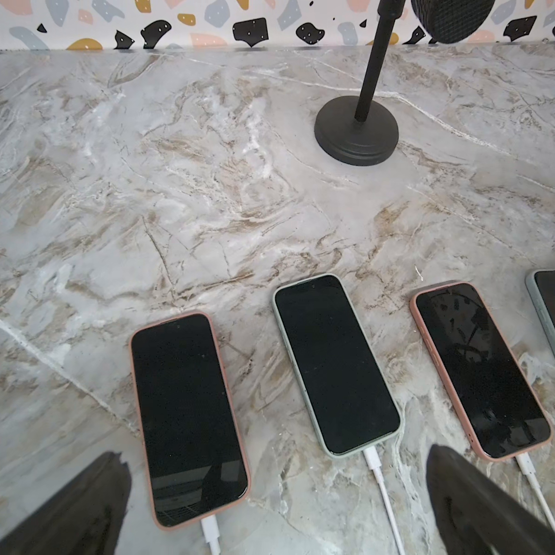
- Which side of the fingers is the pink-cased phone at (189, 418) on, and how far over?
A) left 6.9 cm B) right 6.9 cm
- A) left 6.9 cm
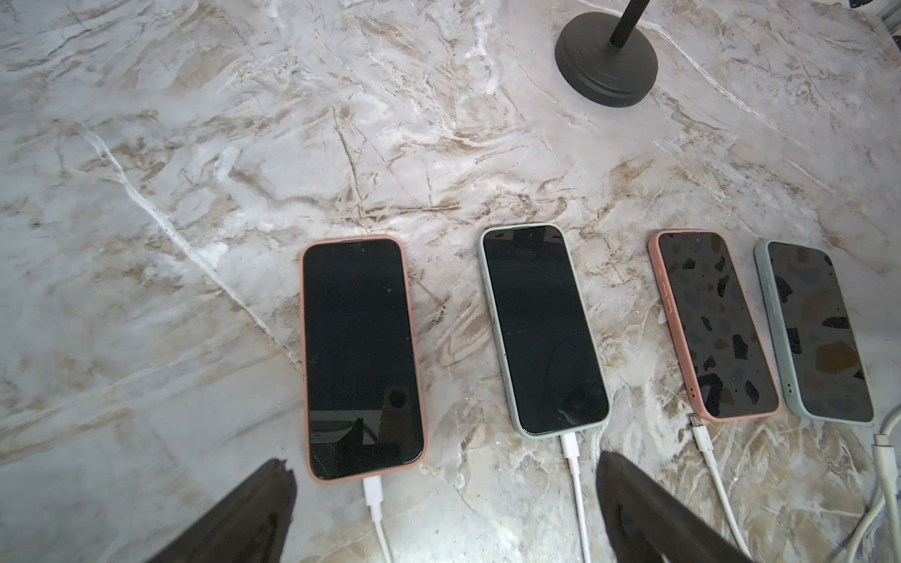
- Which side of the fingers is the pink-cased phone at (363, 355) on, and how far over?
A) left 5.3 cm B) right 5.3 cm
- A) left 5.3 cm
